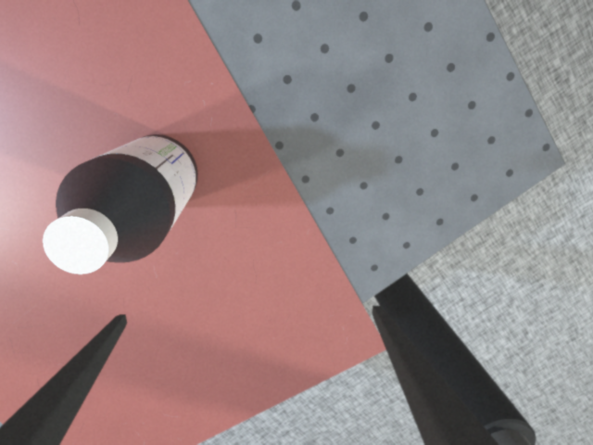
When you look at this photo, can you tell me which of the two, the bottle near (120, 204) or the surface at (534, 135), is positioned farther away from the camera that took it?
the surface at (534, 135)

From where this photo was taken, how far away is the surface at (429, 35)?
32.5 centimetres

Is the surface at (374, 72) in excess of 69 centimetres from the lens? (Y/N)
N

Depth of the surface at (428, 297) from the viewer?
120.1 centimetres

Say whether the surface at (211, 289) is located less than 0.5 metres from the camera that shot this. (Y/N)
Y

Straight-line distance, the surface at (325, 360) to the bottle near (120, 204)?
30.5 centimetres

